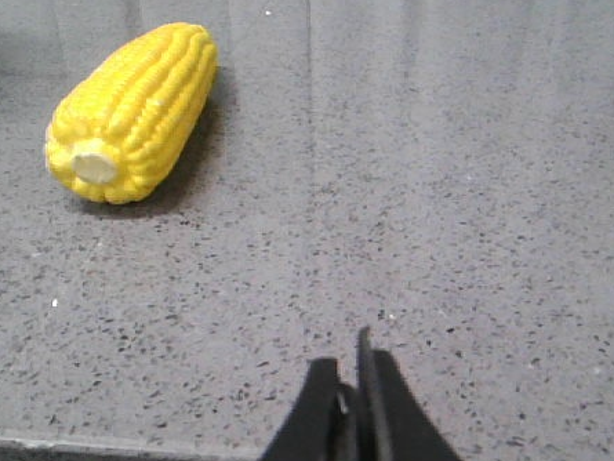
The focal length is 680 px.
Between the spot at <84, 141> and the spot at <551, 118>, the object deeper in the scene is the spot at <551, 118>.
Of the spot at <287, 203> and the spot at <391, 460>, the one sitting further away is the spot at <287, 203>.
The camera is separated from the spot at <129, 402> by 20 centimeters.
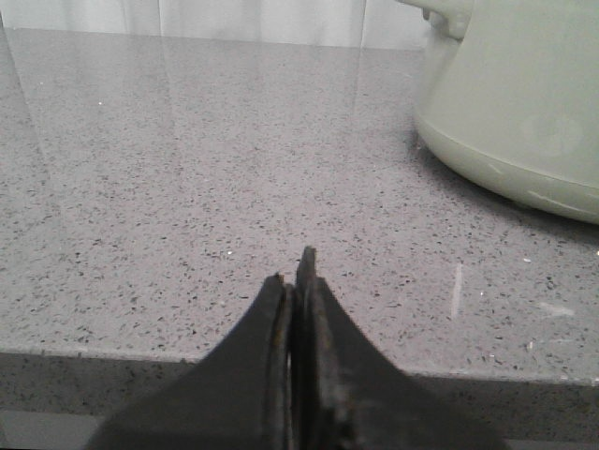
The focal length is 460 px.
Between the spot at <476, 17> and the spot at <32, 263>, the object deeper in the scene is the spot at <476, 17>.
Of the spot at <393, 313> and the spot at <305, 323>, the one sitting further away is the spot at <393, 313>.
The camera is separated from the spot at <182, 17> by 74 centimeters.
